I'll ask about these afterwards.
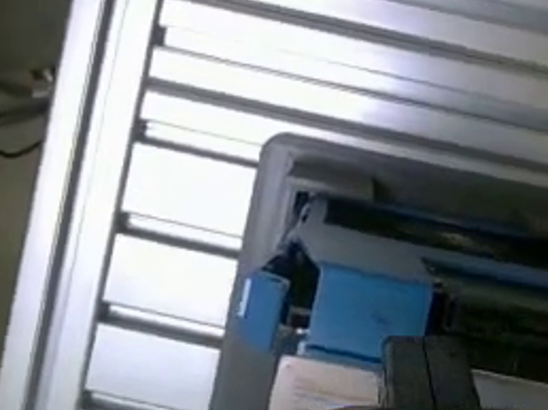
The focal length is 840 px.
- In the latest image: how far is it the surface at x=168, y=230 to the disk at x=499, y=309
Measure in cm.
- roughly 19.3 centimetres
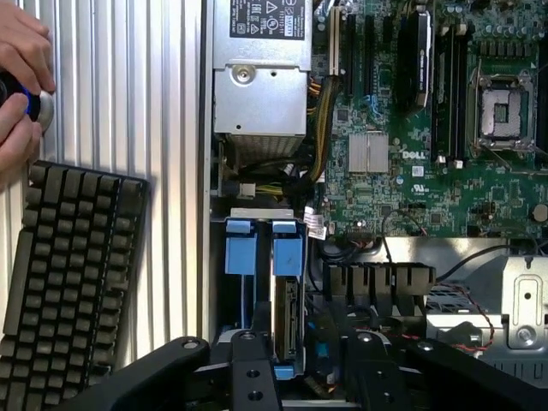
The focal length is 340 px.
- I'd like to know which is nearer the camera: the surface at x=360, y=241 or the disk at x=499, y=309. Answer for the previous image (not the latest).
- the disk at x=499, y=309
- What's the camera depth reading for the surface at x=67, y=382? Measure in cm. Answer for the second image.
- roughly 36.6 centimetres
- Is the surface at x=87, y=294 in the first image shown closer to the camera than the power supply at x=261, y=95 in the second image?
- no
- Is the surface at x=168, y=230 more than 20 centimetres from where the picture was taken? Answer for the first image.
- yes
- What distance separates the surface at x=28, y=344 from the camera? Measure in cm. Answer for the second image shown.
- roughly 36.3 centimetres
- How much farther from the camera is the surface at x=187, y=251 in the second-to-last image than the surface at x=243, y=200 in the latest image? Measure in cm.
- 4.8 centimetres
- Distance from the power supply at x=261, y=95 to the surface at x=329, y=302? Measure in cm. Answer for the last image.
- roughly 19.2 centimetres
